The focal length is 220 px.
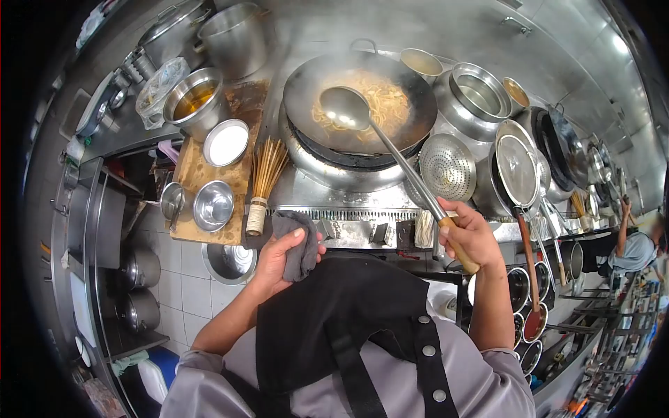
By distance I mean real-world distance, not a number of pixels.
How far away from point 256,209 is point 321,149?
0.242m

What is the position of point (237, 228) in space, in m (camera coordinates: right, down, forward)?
(-0.338, 0.067, 0.555)

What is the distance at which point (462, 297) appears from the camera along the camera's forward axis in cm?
57.3

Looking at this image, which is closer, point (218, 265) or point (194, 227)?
point (194, 227)

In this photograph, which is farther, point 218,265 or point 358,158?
point 218,265

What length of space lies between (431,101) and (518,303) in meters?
0.726

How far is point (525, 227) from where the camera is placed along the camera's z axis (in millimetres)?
503

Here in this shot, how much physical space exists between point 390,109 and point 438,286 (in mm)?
965

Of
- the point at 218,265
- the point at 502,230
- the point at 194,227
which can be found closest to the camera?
the point at 194,227

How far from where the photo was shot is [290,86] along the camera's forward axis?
1.619 ft

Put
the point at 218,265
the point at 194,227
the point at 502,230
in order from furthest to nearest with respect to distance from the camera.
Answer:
the point at 218,265 → the point at 502,230 → the point at 194,227

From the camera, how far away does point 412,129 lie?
0.547 meters

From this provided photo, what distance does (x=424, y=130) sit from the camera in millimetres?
536

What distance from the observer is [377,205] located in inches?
26.80

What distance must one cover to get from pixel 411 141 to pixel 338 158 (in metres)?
0.203

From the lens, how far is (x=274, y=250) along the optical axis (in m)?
0.308

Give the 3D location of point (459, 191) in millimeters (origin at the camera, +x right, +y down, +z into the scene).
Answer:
(360, -48, 672)

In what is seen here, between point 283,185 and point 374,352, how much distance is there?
0.579 m

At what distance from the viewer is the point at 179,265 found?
1138 mm

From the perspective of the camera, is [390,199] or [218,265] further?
[218,265]

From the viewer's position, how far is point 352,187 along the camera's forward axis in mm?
679

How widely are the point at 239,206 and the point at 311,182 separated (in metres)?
0.241

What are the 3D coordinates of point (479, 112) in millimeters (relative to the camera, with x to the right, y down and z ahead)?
(504, -376, 702)
